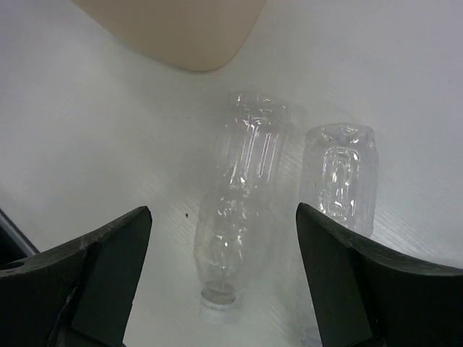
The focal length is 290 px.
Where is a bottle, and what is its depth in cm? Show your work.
Pixel: (230, 231)
Opposite edges: (214, 323), (258, 92)
Size in the image = √((258 − 214)² + (323 − 92)²) = 235 px
Actual size ≈ 24.3 cm
Depth = focal length × actual size / size in the image = 290 × 24.3 / 235 = 30.0 cm
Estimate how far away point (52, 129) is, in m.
0.35
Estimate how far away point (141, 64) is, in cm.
33.1
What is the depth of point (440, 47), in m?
0.27
